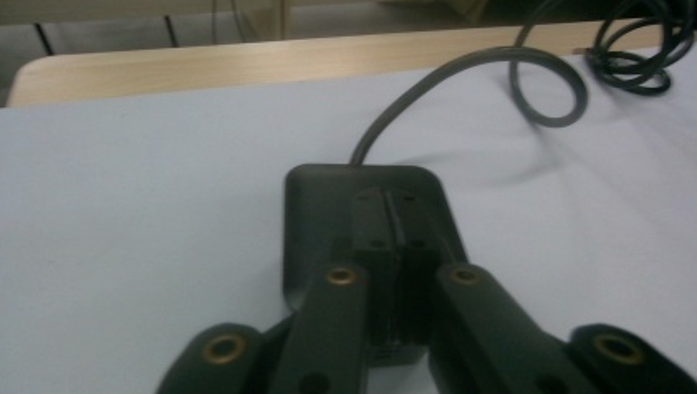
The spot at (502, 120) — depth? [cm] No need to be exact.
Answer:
The distance from the camera to the spot at (502, 120) is 27cm.
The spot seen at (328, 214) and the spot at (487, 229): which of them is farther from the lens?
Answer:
Ranking the spot seen at (328, 214) and the spot at (487, 229) by depth, the farther comes out as the spot at (487, 229).
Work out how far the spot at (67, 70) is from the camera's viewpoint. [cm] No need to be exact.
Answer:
The camera sees the spot at (67, 70) at a depth of 27cm.
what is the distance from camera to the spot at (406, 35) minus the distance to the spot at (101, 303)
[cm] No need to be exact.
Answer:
Depth-wise, the spot at (406, 35) exceeds the spot at (101, 303) by 23cm.
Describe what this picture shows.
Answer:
A dark gripper is over a flat, dark device with a cable that loops across a pale surface towards a wooden edge.
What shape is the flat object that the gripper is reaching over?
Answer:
It looks like a rectangle with rounded corners.
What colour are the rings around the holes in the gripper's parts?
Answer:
They are a brassy gold colour.
